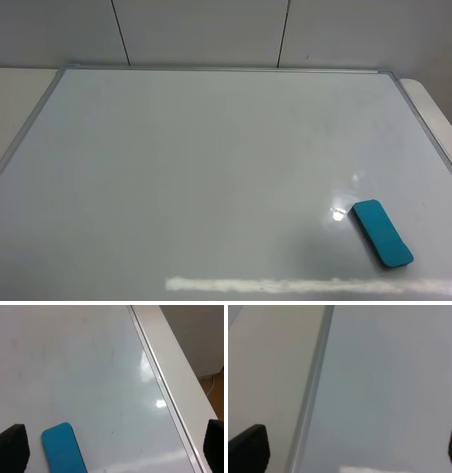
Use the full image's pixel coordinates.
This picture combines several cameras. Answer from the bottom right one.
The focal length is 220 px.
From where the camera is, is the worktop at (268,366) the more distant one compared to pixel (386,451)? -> yes
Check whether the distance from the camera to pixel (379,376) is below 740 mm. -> yes
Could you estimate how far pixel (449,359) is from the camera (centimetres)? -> 45.3 cm or so.
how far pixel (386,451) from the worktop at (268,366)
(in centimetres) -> Best guess: 30.0 cm.
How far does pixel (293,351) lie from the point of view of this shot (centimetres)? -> The depth is 49.7 cm.
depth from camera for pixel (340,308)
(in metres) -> I'd say 0.543 m.
